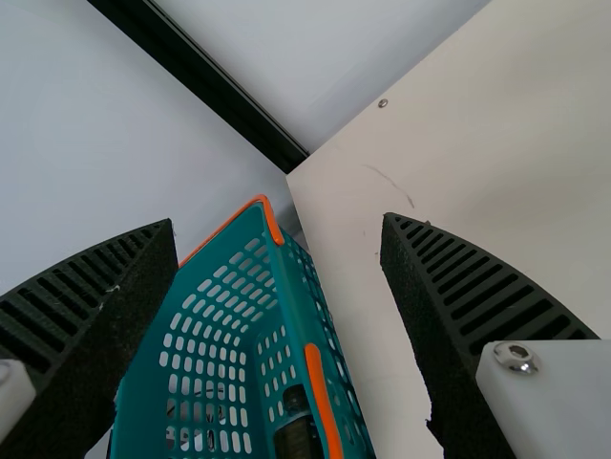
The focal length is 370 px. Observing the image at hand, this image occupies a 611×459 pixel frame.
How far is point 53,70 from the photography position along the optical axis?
0.43 m

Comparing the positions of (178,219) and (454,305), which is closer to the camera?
(454,305)

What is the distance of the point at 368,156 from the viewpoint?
1.448ft

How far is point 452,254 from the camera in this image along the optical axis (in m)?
0.10

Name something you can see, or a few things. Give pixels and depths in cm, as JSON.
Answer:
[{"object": "basket", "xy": [287, 297], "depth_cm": 32.1}, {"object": "dark coffee bottle", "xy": [298, 435], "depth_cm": 40.7}]

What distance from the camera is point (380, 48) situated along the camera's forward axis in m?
0.50

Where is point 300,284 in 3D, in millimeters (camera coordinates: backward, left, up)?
(-360, 5, -59)

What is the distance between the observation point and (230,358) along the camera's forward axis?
561 millimetres

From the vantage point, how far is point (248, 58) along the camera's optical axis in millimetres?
474

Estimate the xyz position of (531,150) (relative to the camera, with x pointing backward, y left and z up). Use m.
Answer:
(-0.314, -0.192, 0.062)

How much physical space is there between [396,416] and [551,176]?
0.733 feet

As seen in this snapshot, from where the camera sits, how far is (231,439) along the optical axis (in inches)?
18.30

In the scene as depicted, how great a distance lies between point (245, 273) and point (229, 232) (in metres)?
0.08

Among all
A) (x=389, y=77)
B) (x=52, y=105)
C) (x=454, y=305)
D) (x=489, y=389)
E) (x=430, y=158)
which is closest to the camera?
(x=489, y=389)

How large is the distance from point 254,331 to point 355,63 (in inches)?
16.95

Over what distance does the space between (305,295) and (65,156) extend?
1.288 ft

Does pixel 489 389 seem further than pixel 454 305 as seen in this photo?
No

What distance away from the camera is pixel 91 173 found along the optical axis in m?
0.53
